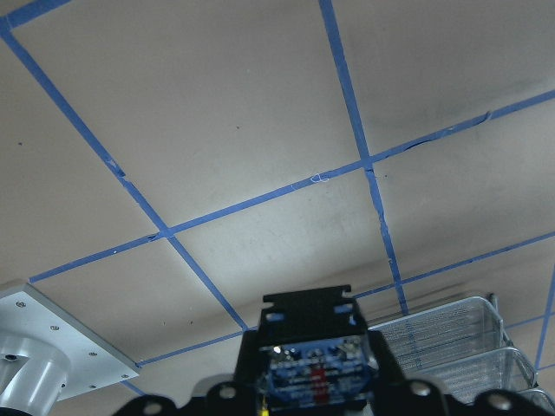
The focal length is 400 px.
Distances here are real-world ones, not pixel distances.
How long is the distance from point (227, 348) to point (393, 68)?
0.49 metres

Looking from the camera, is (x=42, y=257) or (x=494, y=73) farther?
(x=42, y=257)

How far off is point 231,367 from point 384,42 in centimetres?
56.2

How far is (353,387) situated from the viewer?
0.441 feet

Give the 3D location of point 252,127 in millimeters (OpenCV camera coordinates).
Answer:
(-26, -79, 389)

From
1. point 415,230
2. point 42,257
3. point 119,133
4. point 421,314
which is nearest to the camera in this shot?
point 119,133

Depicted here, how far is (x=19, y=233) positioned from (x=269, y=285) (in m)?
0.30

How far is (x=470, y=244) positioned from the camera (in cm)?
55.1

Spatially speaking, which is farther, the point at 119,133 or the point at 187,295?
the point at 187,295

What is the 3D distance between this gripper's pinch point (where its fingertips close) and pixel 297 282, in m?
0.40

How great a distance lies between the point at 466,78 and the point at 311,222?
0.22 metres

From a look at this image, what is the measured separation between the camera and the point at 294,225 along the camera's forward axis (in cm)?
48.4

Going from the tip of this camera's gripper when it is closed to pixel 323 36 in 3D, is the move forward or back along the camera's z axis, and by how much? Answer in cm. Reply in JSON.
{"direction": "forward", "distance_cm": 18.0}

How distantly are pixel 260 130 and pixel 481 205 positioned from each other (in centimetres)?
30.2

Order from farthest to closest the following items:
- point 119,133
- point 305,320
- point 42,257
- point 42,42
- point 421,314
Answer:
point 421,314
point 42,257
point 119,133
point 42,42
point 305,320

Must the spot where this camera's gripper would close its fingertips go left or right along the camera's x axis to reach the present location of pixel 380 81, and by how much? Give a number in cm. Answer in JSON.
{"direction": "right", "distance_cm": 8.1}

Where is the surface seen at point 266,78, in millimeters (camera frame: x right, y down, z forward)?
(-12, -117, 358)

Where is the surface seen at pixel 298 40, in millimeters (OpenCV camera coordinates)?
(16, -143, 339)

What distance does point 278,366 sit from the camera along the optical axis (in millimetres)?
138

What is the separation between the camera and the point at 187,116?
1.221 feet

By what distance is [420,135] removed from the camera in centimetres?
42.1

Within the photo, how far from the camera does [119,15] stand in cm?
31.0

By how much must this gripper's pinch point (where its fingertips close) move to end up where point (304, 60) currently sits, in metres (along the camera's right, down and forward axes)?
(0.009, -0.188, 0.191)

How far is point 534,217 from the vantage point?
0.53 meters

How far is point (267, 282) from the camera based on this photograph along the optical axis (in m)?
0.55

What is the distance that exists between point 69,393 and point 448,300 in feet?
2.08

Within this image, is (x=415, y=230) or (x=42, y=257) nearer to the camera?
(x=42, y=257)
